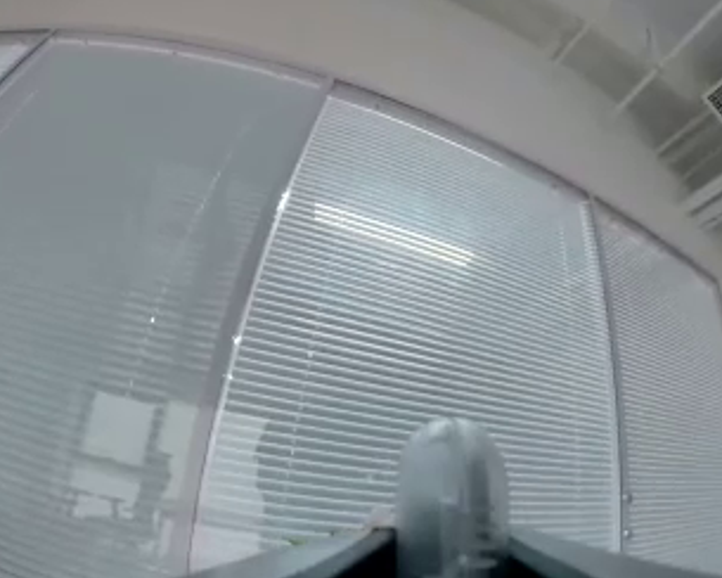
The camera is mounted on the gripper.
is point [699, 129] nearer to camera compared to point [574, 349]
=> No
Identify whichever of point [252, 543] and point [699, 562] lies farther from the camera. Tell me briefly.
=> Looks like point [699, 562].
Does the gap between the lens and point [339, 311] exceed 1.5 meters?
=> No
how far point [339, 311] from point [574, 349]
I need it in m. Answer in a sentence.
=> I get 0.667 meters.
